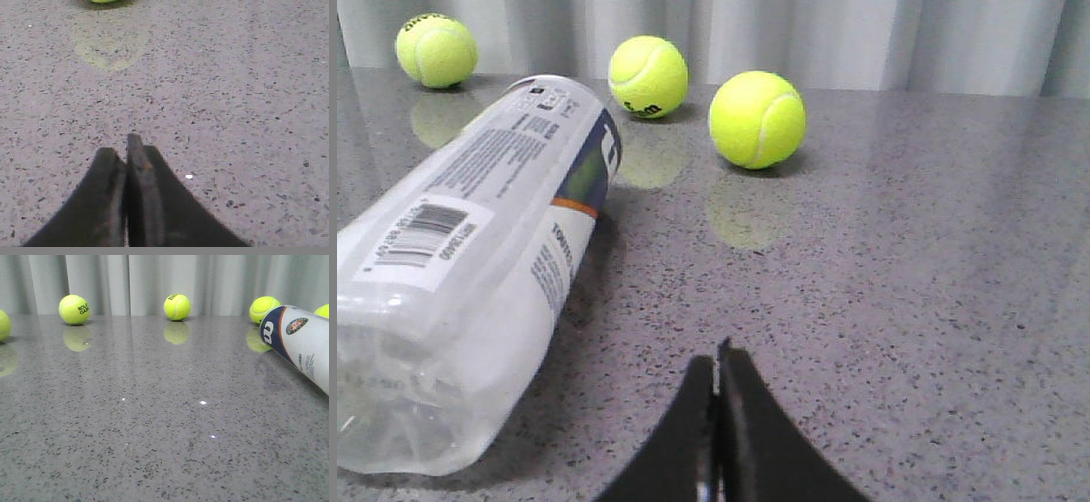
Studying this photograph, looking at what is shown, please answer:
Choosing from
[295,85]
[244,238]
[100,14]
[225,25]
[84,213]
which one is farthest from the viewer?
[100,14]

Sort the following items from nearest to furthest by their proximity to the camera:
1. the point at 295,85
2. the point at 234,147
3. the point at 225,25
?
the point at 234,147 < the point at 295,85 < the point at 225,25

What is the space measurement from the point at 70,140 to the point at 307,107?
0.391 ft

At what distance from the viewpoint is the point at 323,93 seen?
24.1 cm

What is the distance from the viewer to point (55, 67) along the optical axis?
0.278 metres

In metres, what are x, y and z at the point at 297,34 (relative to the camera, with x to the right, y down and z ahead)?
(0.086, -0.058, 0.295)

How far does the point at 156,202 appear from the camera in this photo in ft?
0.293

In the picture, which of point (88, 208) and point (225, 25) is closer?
point (88, 208)

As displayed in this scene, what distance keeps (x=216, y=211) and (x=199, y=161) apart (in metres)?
0.029

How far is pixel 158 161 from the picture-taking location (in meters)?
0.108

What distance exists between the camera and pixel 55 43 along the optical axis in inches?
11.99

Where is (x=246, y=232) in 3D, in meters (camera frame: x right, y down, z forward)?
(0.030, 0.039, 0.173)

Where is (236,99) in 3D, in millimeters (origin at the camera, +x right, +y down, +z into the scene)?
(38, -13, 240)

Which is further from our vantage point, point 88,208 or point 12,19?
point 12,19

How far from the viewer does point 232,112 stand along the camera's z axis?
0.759 feet

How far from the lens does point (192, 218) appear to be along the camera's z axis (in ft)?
0.277

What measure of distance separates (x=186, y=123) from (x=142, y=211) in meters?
0.137

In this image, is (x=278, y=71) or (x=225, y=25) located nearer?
(x=278, y=71)

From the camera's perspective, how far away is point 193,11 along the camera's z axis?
335 mm

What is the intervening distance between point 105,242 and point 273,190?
0.411 ft

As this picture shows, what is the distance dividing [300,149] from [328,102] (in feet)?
0.136

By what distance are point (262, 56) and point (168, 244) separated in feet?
0.706

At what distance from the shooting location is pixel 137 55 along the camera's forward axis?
284 mm
